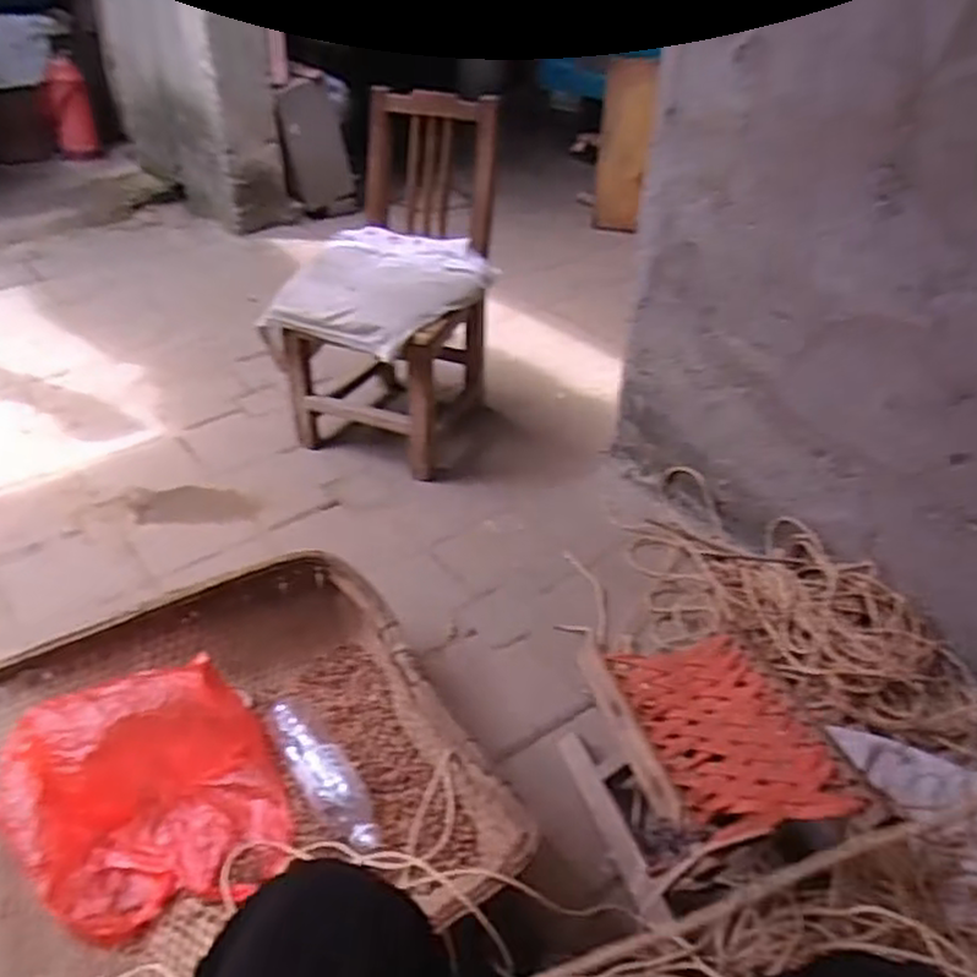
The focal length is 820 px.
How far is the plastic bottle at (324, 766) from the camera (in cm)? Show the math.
Opposite edges: (276, 699), (371, 850)
Physical span ≈ 21.5 cm
Span in the image = sqrt((371 - 276)^2 + (850 - 699)^2) = 178 px
Depth = focal length * physical span / span in the image = 820 * 21.5 / 178 = 99.0 cm
